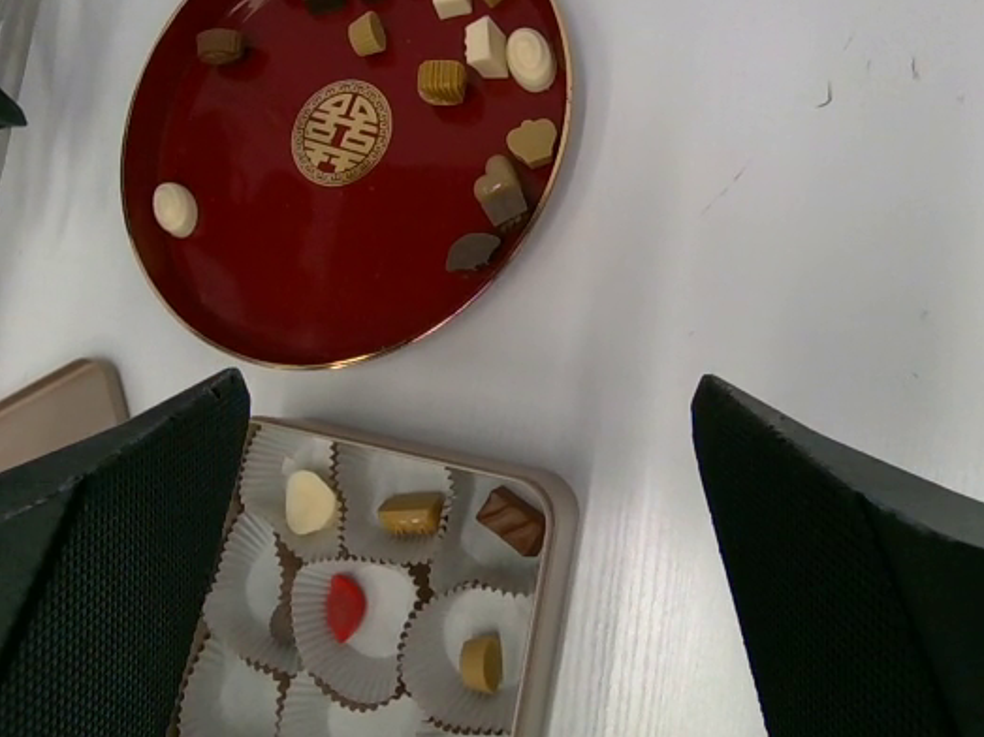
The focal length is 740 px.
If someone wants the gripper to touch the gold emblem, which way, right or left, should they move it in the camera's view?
Left
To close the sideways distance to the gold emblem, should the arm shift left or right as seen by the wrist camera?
Left
